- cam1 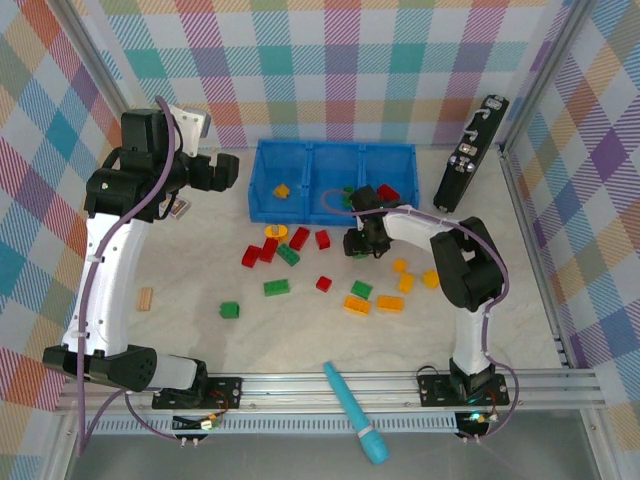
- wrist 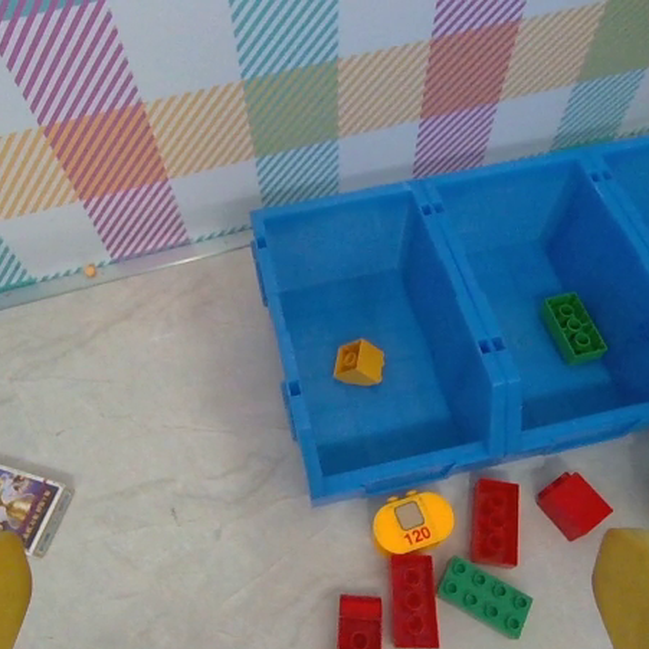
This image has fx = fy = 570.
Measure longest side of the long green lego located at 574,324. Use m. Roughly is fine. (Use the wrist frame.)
Roughly 0.07 meters at its longest.
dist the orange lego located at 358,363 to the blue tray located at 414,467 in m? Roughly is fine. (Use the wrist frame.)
Somewhere around 0.11 meters.
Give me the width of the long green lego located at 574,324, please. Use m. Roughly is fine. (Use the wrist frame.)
Around 0.04 meters, I'd say.
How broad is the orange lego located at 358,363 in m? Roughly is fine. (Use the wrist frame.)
About 0.05 meters, judging by the image.
